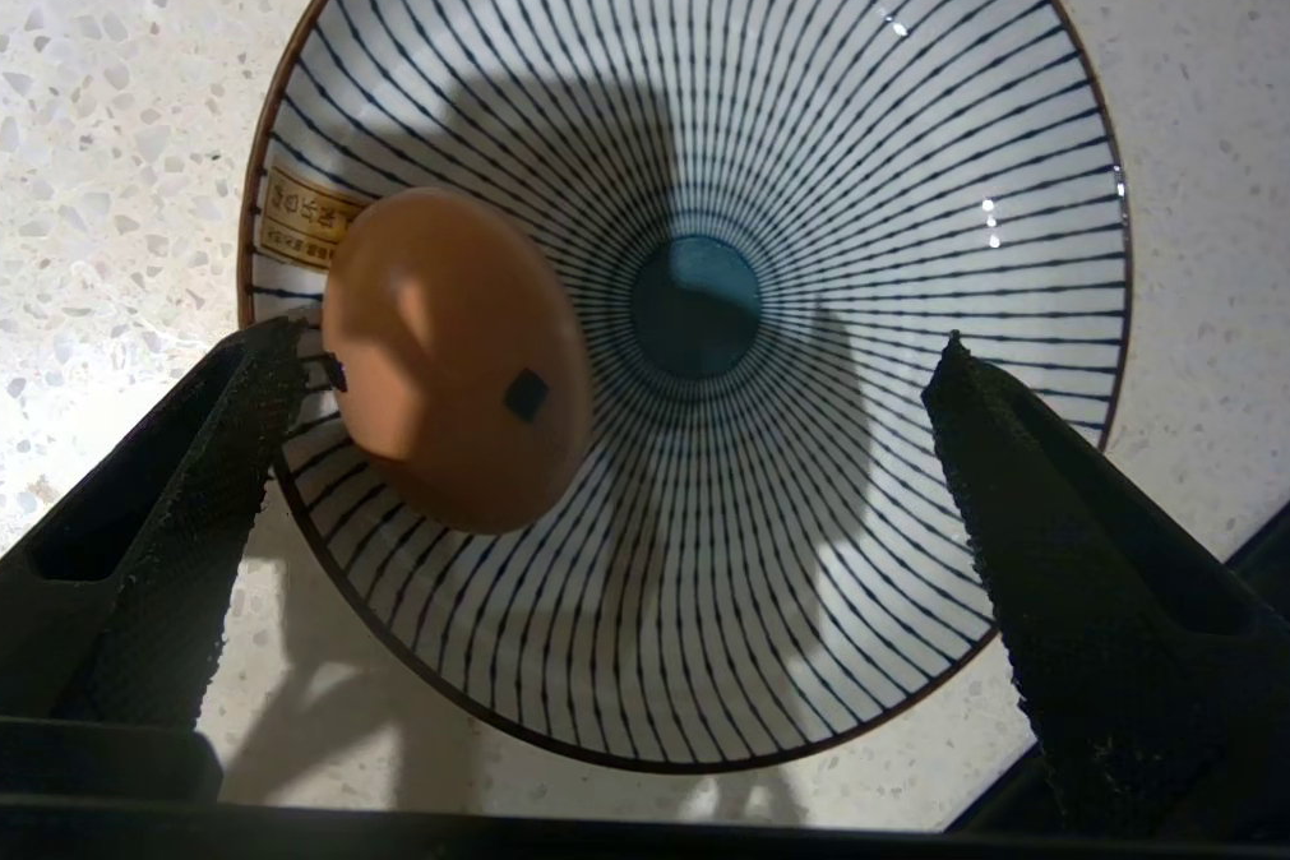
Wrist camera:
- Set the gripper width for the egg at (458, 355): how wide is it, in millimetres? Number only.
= 37
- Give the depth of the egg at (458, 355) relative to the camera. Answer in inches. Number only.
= 4.6
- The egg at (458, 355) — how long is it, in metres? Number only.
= 0.055
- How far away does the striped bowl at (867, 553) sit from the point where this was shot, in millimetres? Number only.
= 180
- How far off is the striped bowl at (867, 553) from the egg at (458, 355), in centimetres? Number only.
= 11.2
